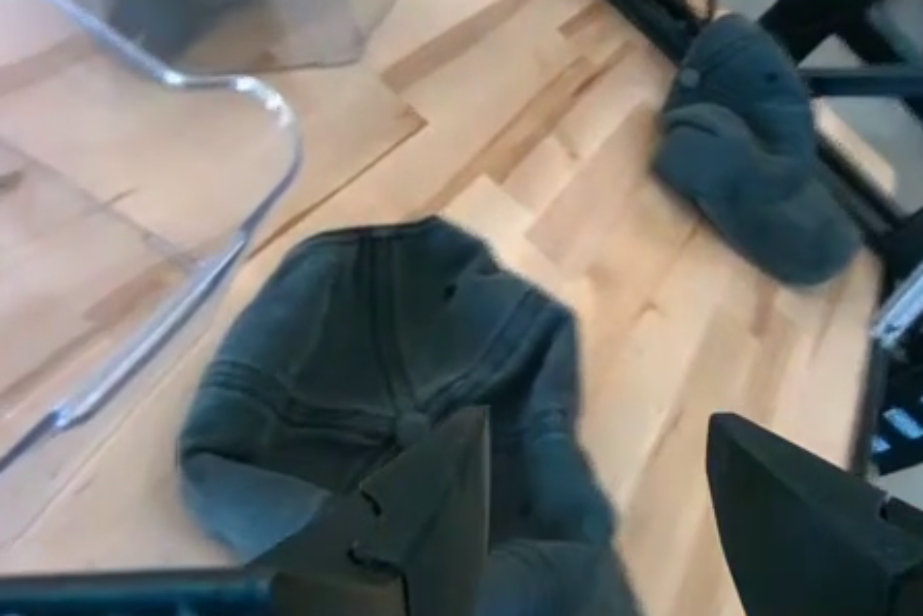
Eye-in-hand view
I'm aiming for the green cap located at x=366, y=366: left or right from here? left
how far forward must the claw go to be level with the green cap located at x=366, y=366
Answer in inches. 7.6 inches
